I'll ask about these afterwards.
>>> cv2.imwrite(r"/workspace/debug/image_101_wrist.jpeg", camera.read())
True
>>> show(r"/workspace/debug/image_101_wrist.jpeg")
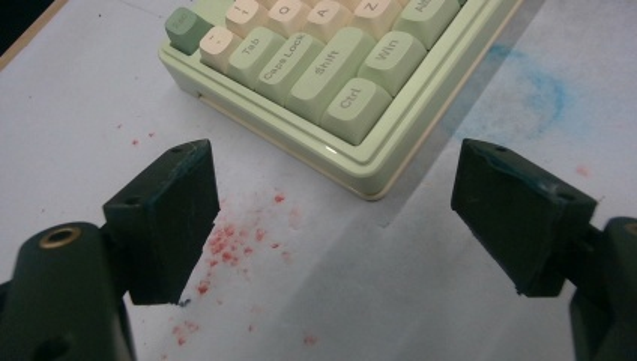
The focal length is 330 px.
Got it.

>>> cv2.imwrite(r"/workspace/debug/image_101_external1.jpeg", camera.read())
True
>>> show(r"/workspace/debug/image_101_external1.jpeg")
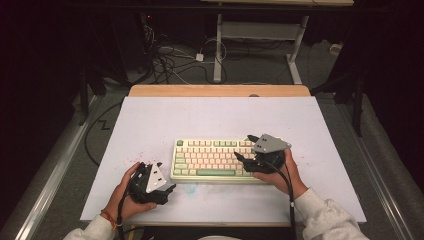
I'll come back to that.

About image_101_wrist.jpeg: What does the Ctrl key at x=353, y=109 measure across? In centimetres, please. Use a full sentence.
The Ctrl key at x=353, y=109 has a width of 2.3cm.
